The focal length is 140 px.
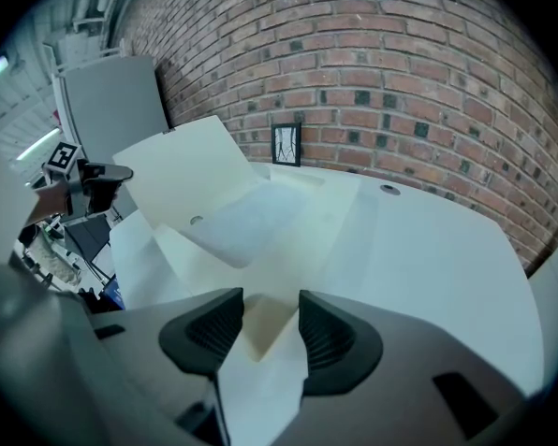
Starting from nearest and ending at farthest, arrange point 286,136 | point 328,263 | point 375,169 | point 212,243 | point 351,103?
point 328,263
point 212,243
point 351,103
point 375,169
point 286,136

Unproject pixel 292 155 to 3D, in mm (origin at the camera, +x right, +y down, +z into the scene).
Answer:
(50, -242, 478)

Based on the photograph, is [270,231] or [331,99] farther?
[331,99]

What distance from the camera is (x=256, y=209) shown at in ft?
0.979

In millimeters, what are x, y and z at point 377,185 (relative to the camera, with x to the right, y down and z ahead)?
(285, -107, 356)

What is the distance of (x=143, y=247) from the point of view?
25.2 cm

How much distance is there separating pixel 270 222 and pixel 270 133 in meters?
0.409

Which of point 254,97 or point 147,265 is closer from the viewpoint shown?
point 147,265

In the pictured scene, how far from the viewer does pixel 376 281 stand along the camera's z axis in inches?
6.41

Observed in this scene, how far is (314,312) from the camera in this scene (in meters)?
0.079

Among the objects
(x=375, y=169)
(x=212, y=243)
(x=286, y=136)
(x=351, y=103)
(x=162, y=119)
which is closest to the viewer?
(x=212, y=243)

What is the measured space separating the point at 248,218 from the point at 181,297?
18.3 cm

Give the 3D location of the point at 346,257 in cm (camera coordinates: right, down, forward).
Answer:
(10.2, 5.2, 19.9)

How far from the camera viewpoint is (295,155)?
47.3cm

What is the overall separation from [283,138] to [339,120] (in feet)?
0.650

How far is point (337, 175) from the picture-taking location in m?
0.420

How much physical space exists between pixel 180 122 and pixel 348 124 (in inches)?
36.37

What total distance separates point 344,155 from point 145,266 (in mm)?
610

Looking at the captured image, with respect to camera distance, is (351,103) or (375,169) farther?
(375,169)

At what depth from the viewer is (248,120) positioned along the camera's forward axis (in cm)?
48.8

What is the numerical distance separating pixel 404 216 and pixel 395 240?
9.3cm

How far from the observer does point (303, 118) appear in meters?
0.402

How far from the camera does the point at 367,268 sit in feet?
0.591
